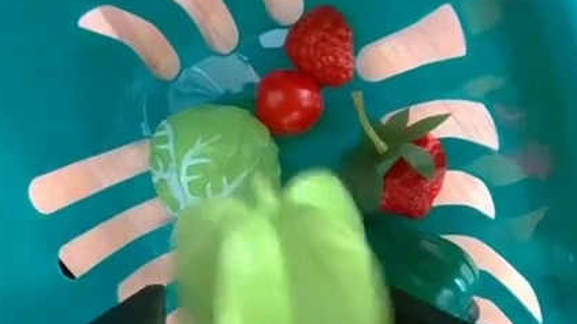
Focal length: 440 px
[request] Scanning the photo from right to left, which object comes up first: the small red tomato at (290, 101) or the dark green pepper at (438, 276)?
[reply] the dark green pepper
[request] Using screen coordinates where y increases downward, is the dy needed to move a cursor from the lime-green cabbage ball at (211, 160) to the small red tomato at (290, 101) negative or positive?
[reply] negative
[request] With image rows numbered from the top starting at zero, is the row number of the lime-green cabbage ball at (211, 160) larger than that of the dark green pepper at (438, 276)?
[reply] no
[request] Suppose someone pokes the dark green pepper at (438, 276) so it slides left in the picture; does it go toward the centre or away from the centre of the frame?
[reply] toward the centre
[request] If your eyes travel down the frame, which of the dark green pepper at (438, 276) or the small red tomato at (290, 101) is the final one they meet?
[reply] the dark green pepper
